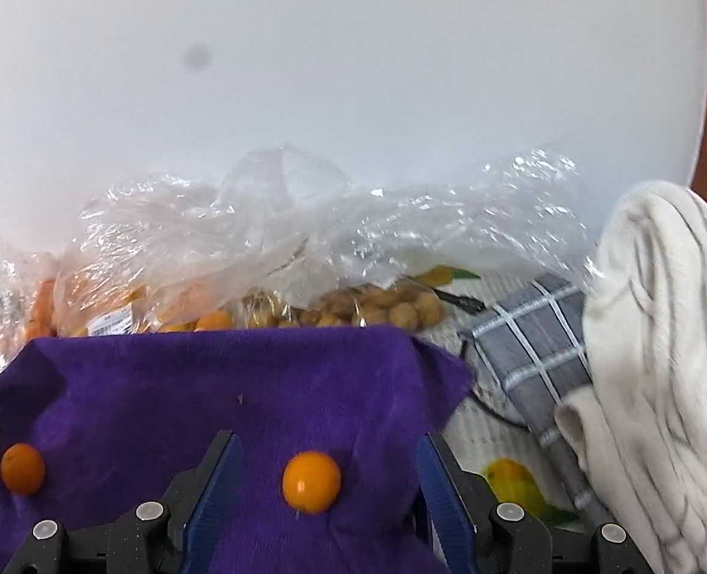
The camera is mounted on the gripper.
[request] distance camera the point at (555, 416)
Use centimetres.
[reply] 18.4cm
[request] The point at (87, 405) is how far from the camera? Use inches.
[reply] 9.0in
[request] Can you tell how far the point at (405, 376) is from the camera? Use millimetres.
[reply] 216mm
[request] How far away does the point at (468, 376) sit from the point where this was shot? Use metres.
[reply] 0.239m
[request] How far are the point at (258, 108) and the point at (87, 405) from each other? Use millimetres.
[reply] 275mm
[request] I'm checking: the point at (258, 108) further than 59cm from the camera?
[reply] no
